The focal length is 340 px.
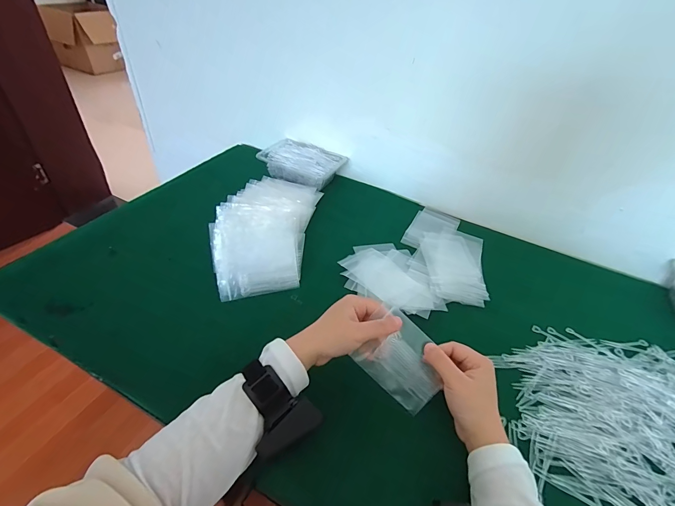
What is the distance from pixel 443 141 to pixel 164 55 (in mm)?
766

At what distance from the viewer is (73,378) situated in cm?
110.4

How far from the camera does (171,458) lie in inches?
12.24

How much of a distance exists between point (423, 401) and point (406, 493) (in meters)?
0.137

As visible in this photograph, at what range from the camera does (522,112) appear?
0.785 metres

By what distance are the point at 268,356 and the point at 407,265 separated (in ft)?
1.043

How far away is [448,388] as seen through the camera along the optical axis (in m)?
0.373

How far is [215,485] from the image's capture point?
0.317 metres

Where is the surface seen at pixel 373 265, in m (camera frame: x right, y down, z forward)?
(0.063, 0.021, 0.589)

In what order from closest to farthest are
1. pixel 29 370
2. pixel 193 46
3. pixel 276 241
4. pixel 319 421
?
pixel 319 421, pixel 276 241, pixel 193 46, pixel 29 370

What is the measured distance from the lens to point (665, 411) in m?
0.424

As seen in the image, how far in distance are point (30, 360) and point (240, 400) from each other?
127.6 cm

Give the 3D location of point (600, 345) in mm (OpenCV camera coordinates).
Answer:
(393, 138, 504)

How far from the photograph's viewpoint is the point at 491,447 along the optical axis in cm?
33.6

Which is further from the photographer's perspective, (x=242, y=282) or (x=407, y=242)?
(x=407, y=242)

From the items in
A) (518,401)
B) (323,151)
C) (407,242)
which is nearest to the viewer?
(518,401)

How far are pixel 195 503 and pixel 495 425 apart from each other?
0.299 m

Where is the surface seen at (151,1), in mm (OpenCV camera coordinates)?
(-439, -593, 795)

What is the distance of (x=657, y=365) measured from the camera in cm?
48.5

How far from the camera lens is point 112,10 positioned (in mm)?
802

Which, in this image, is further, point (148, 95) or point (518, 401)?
point (148, 95)

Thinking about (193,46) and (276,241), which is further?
(193,46)

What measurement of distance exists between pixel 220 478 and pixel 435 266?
0.437 m
